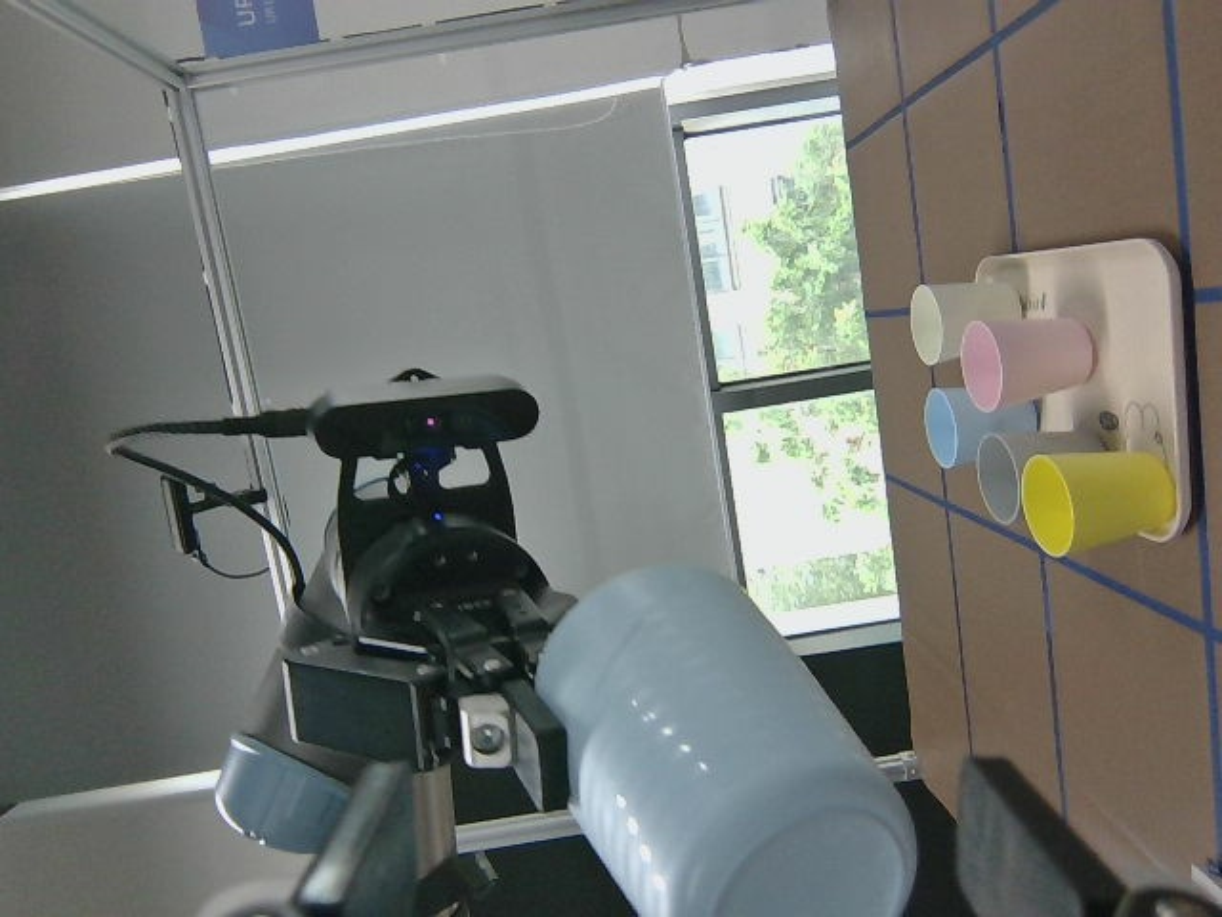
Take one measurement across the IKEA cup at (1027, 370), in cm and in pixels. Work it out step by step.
Physical span ≈ 6.5 cm
Endpoints: (1025, 319), (1029, 399)
Span in the image = √((1029 - 1025)² + (399 - 319)²) = 80 px
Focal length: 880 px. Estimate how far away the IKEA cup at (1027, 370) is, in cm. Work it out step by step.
Depth = focal length · physical span / span in the image = 880 · 6.5 / 80 = 71.5 cm
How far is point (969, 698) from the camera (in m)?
1.135
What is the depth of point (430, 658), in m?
0.268
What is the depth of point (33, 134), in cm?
213.3
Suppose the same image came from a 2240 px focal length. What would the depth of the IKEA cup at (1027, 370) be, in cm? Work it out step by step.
Depth = focal length · physical span / span in the image = 2240 · 6.5 / 80 = 182.0 cm
